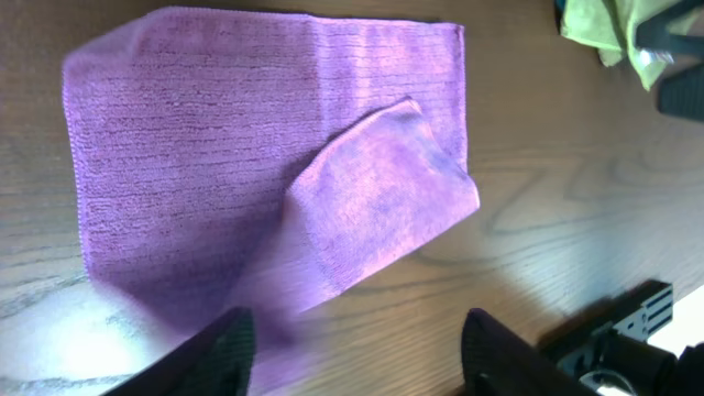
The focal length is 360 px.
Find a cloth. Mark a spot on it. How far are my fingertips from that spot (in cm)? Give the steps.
Where the fingertips would meet: pixel (350, 325), depth ≈ 9.5 cm
Cloth: pixel (235, 218), depth ≈ 23.8 cm
Ahead = object depth - fingertip depth = 23.8 - 9.5 = 14.3 cm
Right of the fingertips ≈ -7.8 cm
Down from the fingertips ≈ -2.1 cm
Total distance = √(ahead² + right² + down²) = √(14.3² + (-7.8)² + (-2.1)²) = 16.4 cm
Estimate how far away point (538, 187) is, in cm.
39.0
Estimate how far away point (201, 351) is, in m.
0.068
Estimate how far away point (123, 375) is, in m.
0.213
